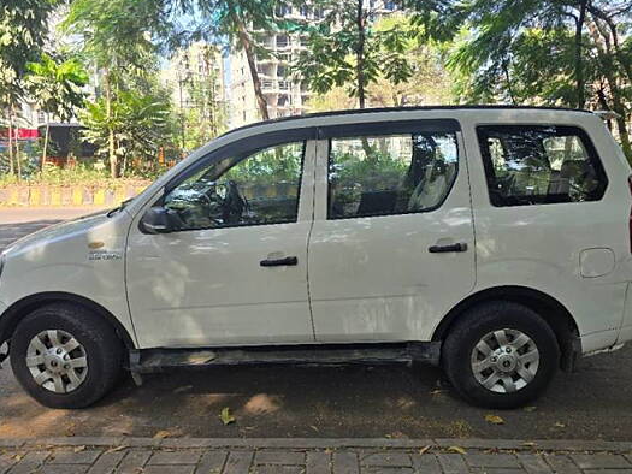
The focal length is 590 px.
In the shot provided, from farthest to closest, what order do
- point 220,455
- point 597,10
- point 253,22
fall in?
point 597,10, point 253,22, point 220,455

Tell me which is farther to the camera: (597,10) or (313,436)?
(597,10)

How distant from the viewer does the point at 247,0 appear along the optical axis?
10.0m

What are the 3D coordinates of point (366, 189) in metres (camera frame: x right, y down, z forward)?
(0.33, -0.31, 3.86)

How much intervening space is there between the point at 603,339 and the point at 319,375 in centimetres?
196

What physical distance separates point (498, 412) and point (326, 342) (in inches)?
46.9

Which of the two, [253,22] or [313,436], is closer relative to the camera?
[313,436]

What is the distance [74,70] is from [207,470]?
19.6 metres

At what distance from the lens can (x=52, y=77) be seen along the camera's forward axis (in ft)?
64.1

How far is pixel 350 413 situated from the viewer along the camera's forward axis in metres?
3.83

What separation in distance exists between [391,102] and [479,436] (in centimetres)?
3749

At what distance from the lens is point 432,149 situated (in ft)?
12.7

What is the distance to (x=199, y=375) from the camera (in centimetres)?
447

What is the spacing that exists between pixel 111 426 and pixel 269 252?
1.48 m

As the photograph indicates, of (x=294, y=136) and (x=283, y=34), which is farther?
(x=283, y=34)

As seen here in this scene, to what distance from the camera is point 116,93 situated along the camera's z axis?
67.1 ft

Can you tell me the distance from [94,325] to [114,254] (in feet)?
1.64

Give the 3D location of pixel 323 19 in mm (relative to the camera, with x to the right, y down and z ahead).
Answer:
(133, -4079, 11124)

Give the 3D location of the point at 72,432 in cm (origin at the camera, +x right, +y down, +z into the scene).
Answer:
(-150, 121, 360)

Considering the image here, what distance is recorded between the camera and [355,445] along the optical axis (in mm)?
3258

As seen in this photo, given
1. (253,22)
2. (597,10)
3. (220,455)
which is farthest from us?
(597,10)

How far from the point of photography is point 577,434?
3.50 metres

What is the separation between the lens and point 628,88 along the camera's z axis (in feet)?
55.4
